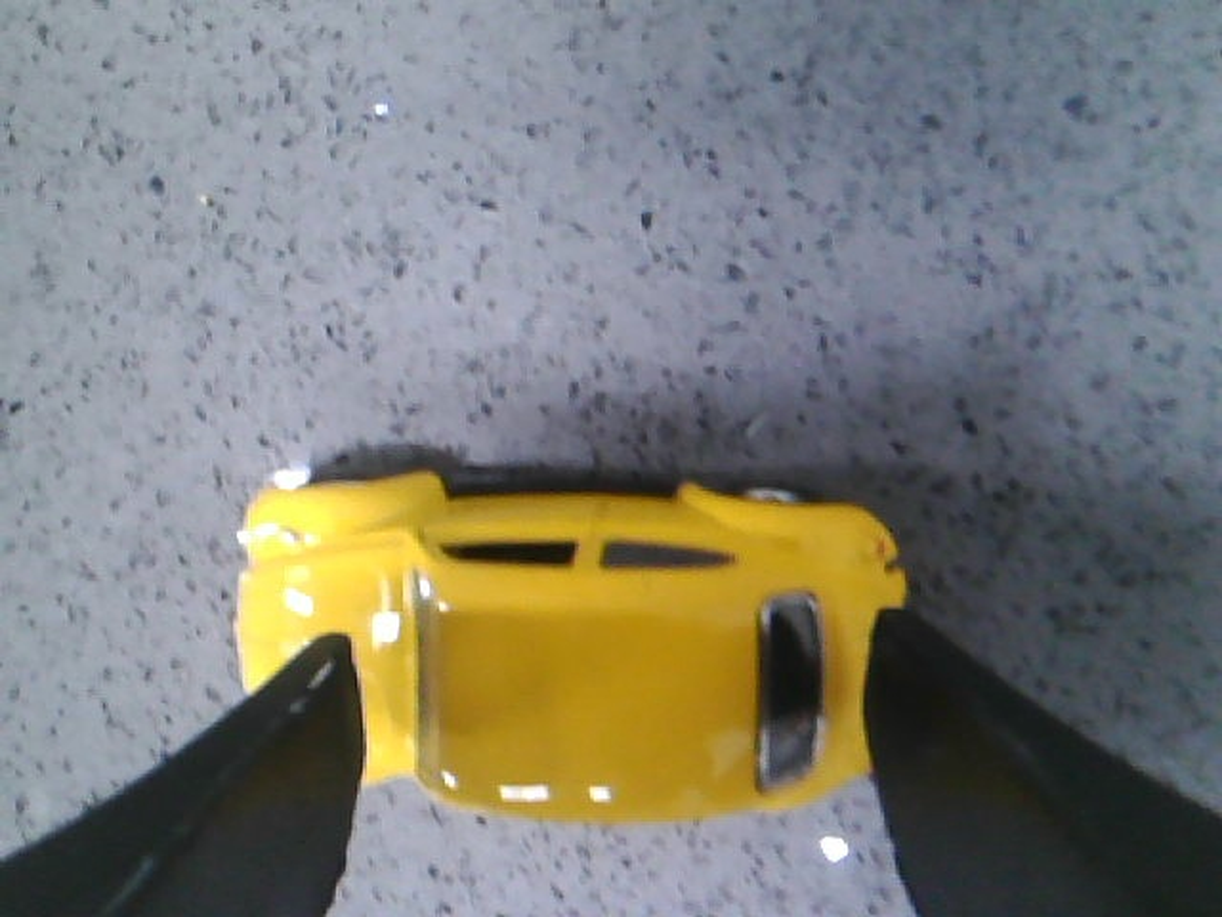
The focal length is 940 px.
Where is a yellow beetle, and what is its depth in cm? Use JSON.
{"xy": [596, 658], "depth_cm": 12.3}
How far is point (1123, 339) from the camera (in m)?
0.148
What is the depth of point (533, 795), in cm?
12.5
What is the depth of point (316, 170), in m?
0.156
